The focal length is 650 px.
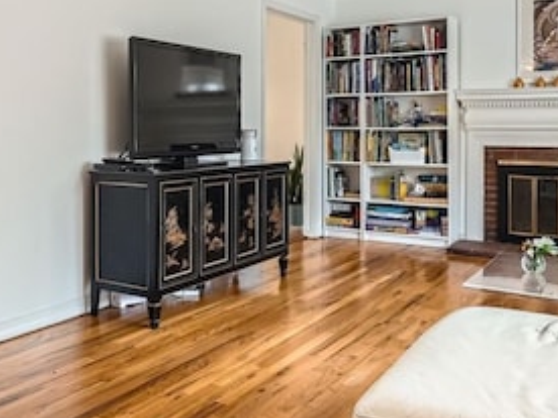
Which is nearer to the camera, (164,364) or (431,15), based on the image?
(164,364)

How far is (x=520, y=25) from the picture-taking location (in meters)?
5.40

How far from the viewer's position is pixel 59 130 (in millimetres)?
3359

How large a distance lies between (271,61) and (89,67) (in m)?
3.39

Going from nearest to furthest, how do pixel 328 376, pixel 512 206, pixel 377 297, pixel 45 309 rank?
pixel 328 376 < pixel 45 309 < pixel 377 297 < pixel 512 206

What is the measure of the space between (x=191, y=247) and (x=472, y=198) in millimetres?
3067

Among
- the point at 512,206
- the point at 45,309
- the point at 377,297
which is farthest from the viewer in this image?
the point at 512,206

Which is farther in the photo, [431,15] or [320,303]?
[431,15]

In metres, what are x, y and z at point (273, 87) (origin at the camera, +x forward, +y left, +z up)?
(6.66, 0.06, 1.28)

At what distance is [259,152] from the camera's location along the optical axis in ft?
15.9

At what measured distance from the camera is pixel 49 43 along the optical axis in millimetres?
3232

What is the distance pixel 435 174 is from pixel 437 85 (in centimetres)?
81

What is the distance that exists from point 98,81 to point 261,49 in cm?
181

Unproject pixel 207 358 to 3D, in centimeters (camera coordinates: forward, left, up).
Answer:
(299, 33, -66)

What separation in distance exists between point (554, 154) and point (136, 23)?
11.6ft

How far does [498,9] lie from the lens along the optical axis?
5.48 m

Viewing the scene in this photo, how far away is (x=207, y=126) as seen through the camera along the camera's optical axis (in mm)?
4095

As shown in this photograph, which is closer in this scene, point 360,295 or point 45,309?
point 45,309

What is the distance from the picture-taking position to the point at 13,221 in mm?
3160

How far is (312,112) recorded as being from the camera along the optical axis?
6.09 m

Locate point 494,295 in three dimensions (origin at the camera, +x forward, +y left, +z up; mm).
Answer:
(4142, -1313, -514)

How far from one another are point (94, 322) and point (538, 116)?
12.7ft

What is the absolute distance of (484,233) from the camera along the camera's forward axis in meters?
5.72
